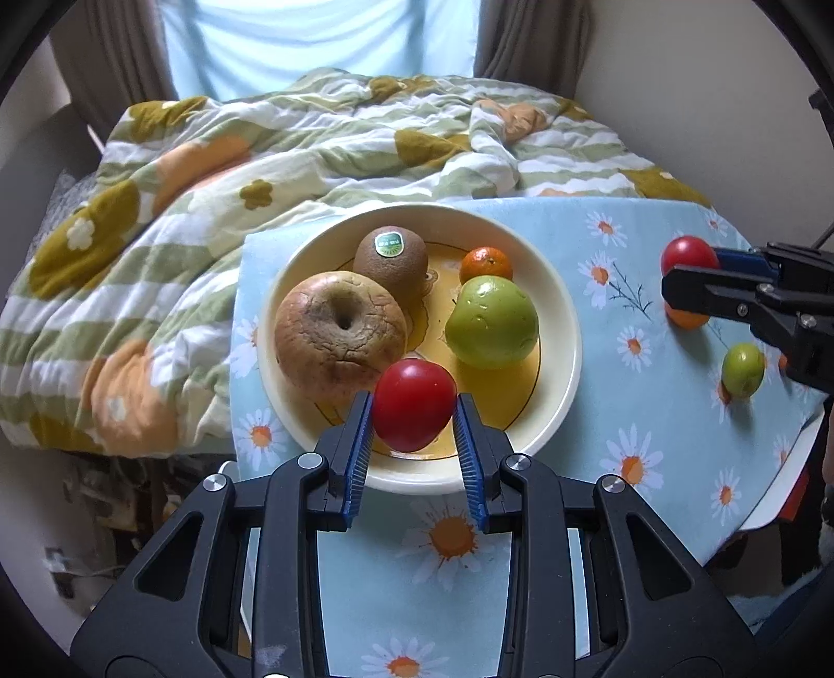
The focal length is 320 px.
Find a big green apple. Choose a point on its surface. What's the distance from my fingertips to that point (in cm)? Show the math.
Where the fingertips would meet: at (414, 403), depth ≈ 13.1 cm
Big green apple: at (493, 321), depth ≈ 16.2 cm
Ahead = object depth − fingertip depth = 16.2 − 13.1 = 3.1 cm
Right of the fingertips ≈ 4.1 cm
Down from the fingertips ≈ -3.3 cm
Distance = √(ahead² + right² + down²) = √(3.1² + 4.1² + (-3.3)²) = 6.1 cm
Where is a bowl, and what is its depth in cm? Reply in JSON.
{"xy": [528, 399], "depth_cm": 18.7}
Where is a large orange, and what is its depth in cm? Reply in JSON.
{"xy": [485, 259], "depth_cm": 20.5}
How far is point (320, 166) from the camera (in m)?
0.564
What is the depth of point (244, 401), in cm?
18.7
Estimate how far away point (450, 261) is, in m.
0.243
